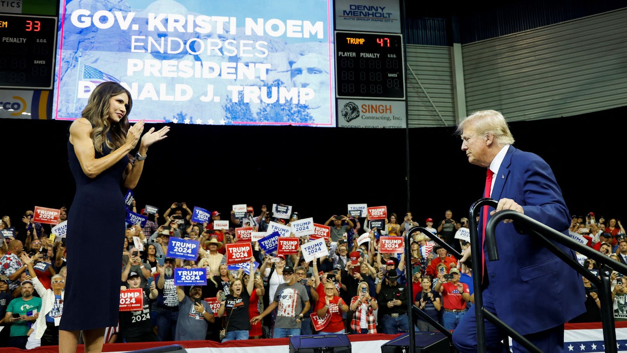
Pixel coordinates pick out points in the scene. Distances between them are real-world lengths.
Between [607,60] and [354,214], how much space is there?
749 centimetres

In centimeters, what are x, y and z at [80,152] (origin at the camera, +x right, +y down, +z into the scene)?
(-80, -8, 177)

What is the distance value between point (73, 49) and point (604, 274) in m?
9.66

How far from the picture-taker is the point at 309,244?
6.91 metres

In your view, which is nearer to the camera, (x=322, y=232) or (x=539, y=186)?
(x=539, y=186)

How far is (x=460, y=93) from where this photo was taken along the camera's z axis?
1343cm

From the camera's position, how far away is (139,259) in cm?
654

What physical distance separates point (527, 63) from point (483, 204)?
12.5 metres

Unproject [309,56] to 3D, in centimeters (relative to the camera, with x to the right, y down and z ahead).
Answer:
(-7, -235, 1004)

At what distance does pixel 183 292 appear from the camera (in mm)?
6242

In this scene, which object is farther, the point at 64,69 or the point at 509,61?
the point at 509,61

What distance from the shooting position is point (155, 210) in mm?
9336

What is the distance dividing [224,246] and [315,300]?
205cm

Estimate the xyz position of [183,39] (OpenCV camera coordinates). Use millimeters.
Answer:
(-2447, -2575, 9648)

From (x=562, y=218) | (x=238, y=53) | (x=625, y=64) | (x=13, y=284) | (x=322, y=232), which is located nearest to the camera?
(x=562, y=218)

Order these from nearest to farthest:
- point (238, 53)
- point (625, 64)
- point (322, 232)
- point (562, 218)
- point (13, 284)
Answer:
1. point (562, 218)
2. point (13, 284)
3. point (322, 232)
4. point (238, 53)
5. point (625, 64)

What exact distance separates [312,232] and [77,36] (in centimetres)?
564

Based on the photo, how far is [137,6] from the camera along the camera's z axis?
9555 millimetres

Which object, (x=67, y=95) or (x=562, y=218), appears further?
(x=67, y=95)

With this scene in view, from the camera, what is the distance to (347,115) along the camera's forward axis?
10.3 metres

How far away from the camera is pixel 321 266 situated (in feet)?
25.5

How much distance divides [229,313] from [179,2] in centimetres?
627

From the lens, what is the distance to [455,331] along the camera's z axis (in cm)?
218
